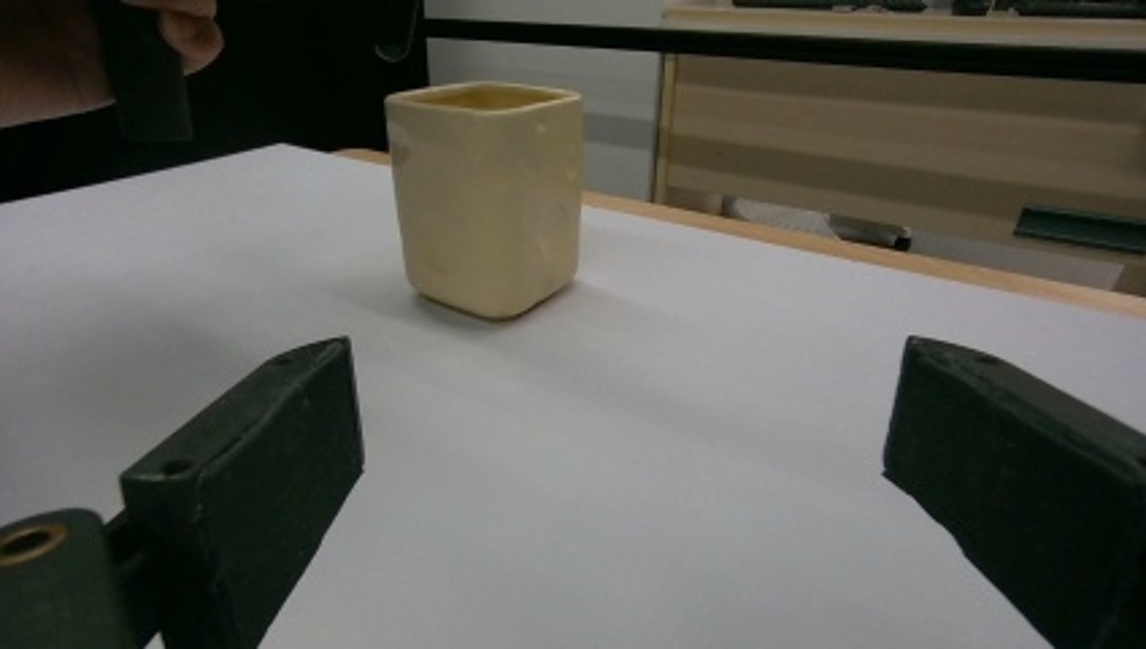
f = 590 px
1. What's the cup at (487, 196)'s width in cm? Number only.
9.9
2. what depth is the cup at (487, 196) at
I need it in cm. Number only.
27.5
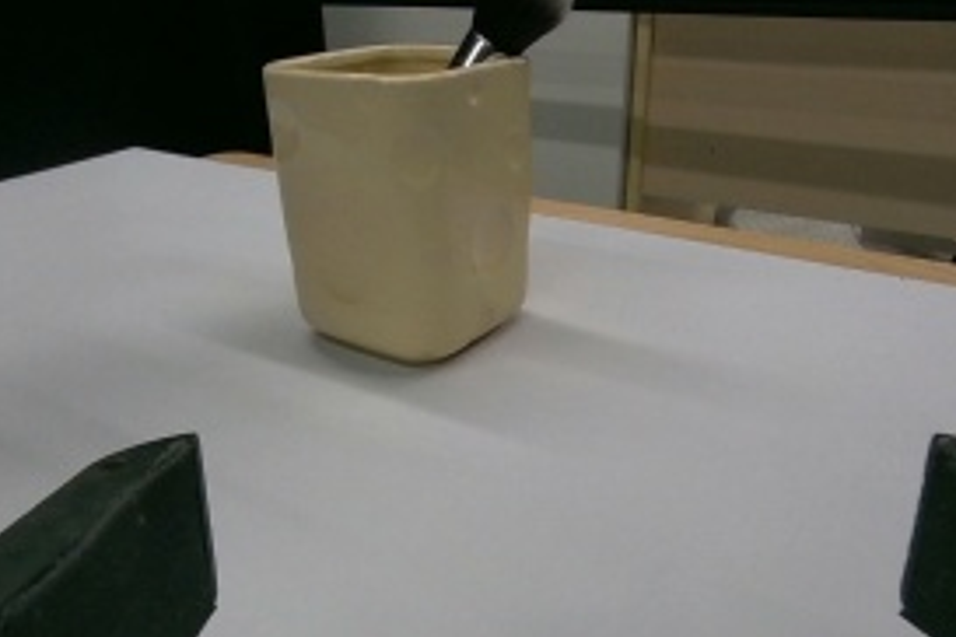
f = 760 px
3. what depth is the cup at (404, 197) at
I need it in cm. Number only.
26.5
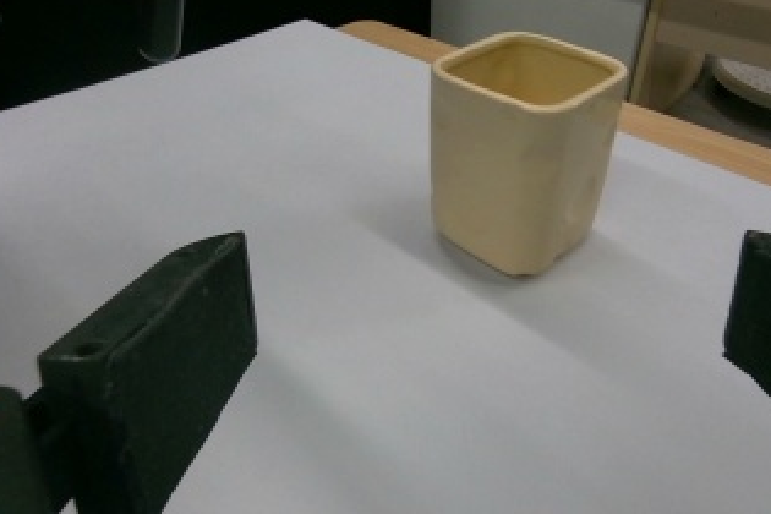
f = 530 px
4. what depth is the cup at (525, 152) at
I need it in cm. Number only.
24.6
